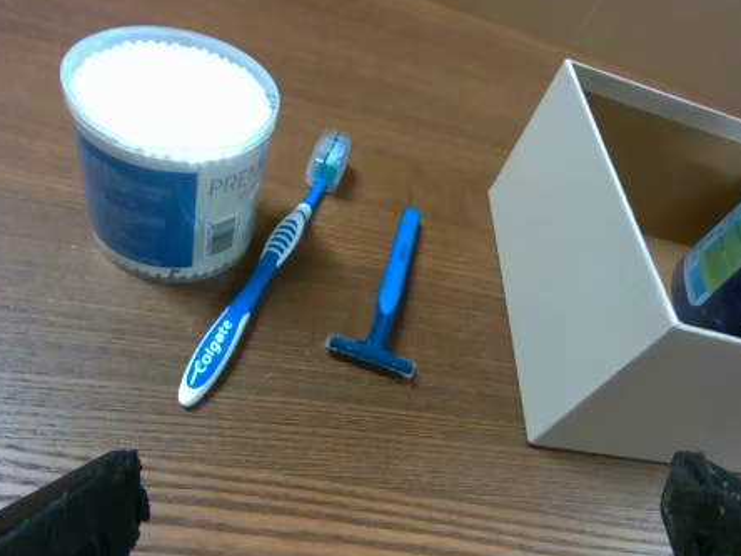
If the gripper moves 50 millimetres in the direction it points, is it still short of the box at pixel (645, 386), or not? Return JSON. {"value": true}
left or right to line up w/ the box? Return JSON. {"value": "right"}
